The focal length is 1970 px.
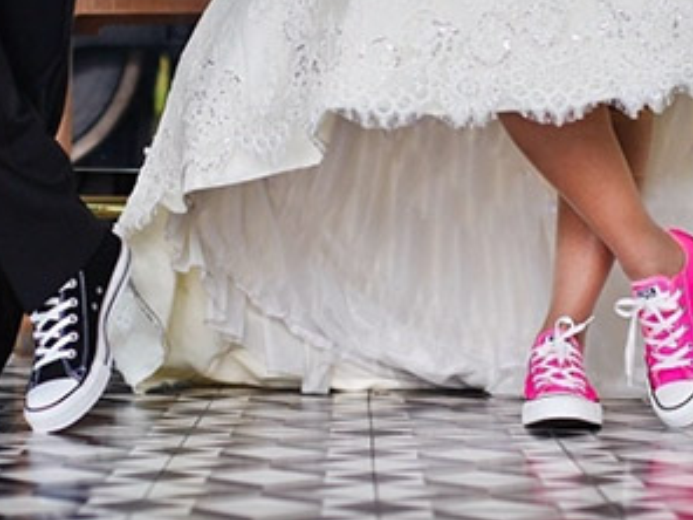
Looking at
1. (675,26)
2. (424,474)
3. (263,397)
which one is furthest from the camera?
(263,397)

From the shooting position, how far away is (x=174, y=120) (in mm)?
2458

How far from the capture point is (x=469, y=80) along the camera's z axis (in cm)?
217

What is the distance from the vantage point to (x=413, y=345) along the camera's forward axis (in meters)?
2.70

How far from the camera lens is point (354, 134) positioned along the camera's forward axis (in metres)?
2.71

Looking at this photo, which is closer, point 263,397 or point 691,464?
point 691,464

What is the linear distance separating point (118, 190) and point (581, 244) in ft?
9.11

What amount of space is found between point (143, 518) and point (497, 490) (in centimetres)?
33

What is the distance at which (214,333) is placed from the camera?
8.74 ft

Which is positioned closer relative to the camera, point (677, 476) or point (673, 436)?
point (677, 476)

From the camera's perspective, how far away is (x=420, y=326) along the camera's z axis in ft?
8.91

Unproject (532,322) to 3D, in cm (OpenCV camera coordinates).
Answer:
(25, 8, 269)

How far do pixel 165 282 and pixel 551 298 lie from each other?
0.51m

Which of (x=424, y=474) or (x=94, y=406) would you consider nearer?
(x=424, y=474)

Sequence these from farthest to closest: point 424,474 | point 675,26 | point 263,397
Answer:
point 263,397, point 675,26, point 424,474

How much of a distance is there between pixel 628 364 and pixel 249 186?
0.61 meters

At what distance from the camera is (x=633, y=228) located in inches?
89.0

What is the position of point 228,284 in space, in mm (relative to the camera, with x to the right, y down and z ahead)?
(-160, 33, 2667)

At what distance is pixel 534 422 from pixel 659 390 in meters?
0.16

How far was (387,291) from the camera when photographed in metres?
2.74

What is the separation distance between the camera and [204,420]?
2.29 meters

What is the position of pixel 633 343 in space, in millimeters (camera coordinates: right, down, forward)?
(344, 100, 2355)

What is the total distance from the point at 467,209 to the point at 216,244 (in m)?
0.35
